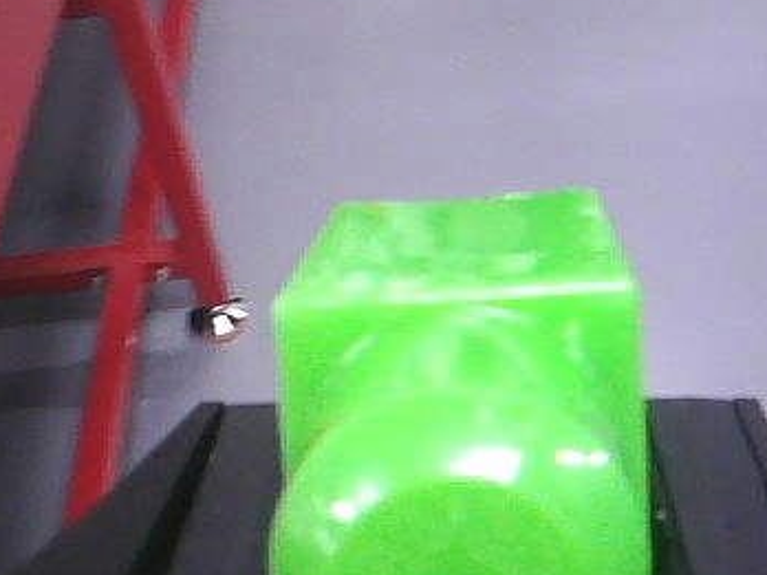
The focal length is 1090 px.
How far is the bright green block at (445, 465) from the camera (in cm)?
9.8
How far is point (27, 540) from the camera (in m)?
1.292
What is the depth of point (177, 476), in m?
0.101
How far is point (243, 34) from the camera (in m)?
2.039
